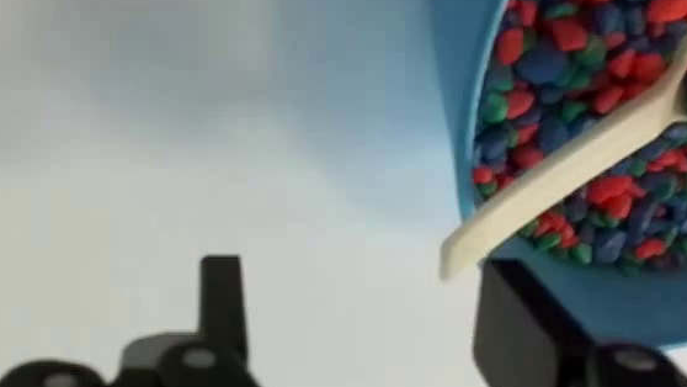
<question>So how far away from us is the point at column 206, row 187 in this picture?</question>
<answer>approximately 250 mm</answer>
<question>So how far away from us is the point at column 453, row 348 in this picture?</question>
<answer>approximately 334 mm</answer>
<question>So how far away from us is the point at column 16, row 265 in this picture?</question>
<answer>approximately 235 mm</answer>
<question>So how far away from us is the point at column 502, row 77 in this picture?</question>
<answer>approximately 227 mm</answer>
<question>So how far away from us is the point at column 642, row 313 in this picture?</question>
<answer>approximately 260 mm</answer>
